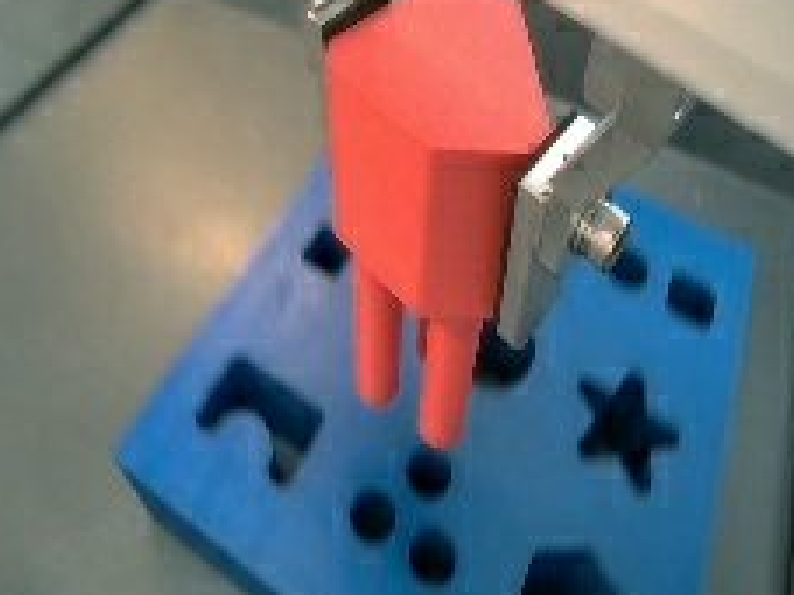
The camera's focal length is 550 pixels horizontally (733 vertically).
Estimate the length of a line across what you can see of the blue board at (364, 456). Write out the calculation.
Physical size ≈ 24.0 cm
Opposite edges: (138, 420), (715, 512)
Size in the image = √((715 − 138)² + (512 − 420)²) = 584 px
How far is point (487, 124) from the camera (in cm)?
11.1
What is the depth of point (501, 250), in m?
0.120
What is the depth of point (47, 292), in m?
0.321
